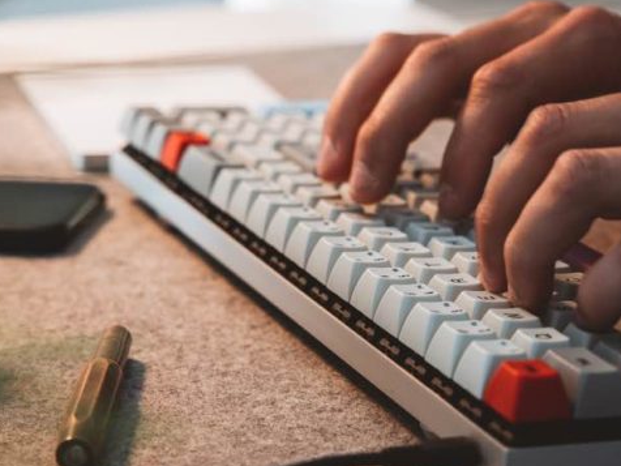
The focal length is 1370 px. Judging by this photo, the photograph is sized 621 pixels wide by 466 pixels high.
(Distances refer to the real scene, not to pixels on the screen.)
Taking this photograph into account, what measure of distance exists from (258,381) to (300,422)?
0.04 m

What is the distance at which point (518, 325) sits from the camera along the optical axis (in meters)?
0.47

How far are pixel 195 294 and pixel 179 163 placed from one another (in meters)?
0.11

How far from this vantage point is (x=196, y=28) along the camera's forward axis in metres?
1.25

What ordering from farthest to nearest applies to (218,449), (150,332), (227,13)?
(227,13) → (150,332) → (218,449)

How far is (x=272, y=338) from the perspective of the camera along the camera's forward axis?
0.57m

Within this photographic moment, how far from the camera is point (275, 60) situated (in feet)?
3.64

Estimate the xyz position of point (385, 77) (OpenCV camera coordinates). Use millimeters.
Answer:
(37, -77, 682)

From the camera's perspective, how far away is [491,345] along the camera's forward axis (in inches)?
17.6

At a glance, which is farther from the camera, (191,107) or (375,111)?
(191,107)

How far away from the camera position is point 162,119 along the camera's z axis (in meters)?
0.77

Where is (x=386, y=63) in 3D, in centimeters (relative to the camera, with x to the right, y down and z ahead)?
(4, -8, 68)

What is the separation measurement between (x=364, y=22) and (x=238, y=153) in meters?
0.59

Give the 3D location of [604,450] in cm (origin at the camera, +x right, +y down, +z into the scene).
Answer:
(9, 7, 43)

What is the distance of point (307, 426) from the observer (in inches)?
19.1

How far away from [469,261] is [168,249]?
8.1 inches

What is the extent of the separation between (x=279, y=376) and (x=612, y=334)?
0.13m

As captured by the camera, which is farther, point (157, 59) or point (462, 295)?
point (157, 59)

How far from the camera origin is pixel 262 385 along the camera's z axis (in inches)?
20.5

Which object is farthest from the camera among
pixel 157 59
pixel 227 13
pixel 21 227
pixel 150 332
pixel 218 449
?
pixel 227 13

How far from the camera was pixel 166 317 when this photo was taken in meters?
0.60

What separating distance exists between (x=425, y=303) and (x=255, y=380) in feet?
0.26
